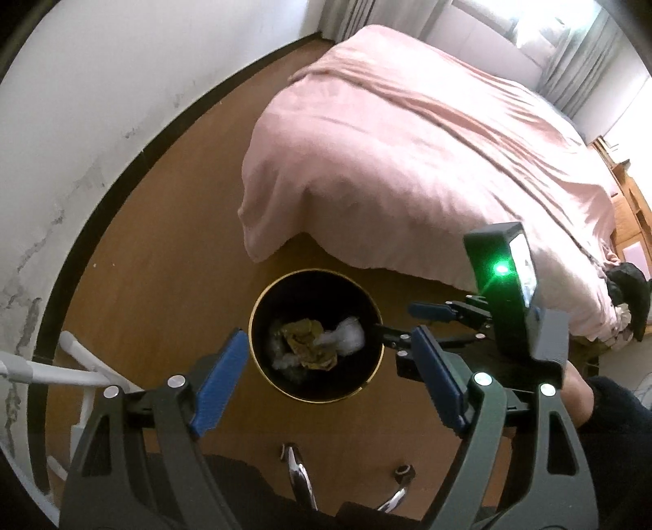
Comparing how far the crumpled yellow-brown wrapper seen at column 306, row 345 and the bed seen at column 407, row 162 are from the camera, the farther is the crumpled yellow-brown wrapper.
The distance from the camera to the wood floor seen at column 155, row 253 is 649 millimeters.
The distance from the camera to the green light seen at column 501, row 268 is 129 millimeters.
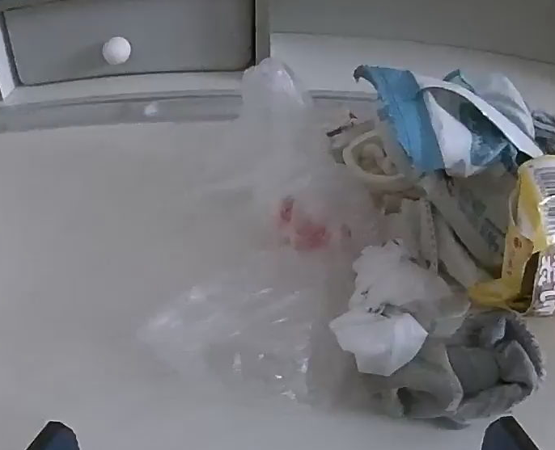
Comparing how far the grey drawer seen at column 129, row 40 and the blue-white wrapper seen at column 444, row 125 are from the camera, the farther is the grey drawer.
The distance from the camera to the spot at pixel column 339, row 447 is 178 millimeters.
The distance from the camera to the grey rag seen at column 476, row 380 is 176 millimeters.
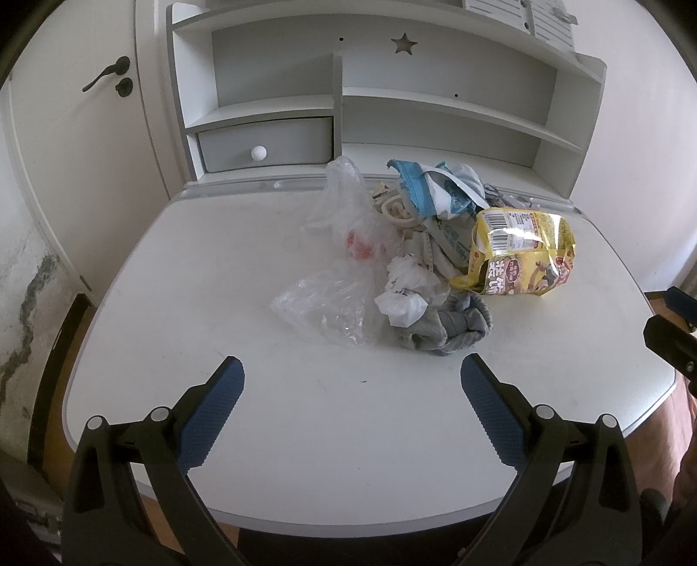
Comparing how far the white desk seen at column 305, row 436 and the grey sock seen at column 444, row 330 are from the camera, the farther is the grey sock.
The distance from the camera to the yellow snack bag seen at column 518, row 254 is 164 millimeters.
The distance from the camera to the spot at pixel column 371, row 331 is 206 millimeters.
